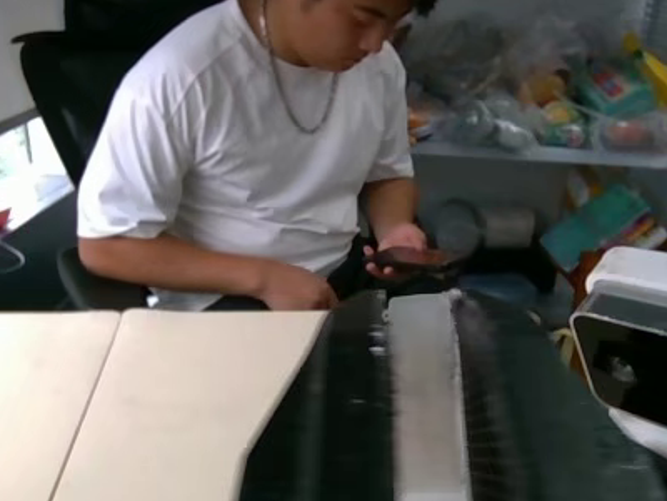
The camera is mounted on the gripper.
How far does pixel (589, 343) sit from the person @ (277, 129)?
approx 0.783 meters

